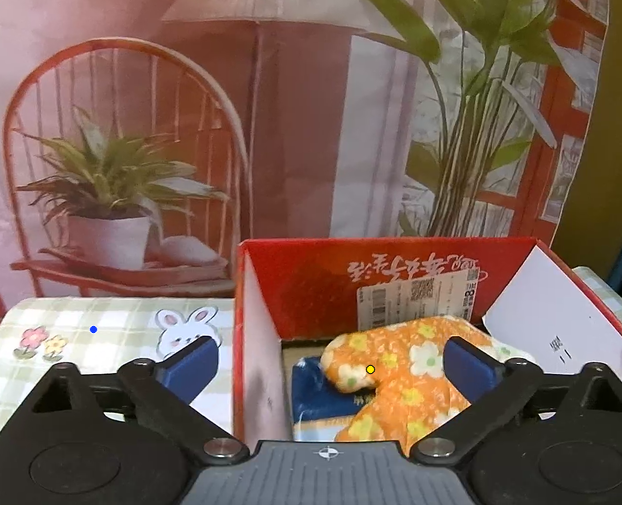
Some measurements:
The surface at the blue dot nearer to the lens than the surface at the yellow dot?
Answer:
no
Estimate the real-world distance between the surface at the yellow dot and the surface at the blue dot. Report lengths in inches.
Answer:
12.5 inches
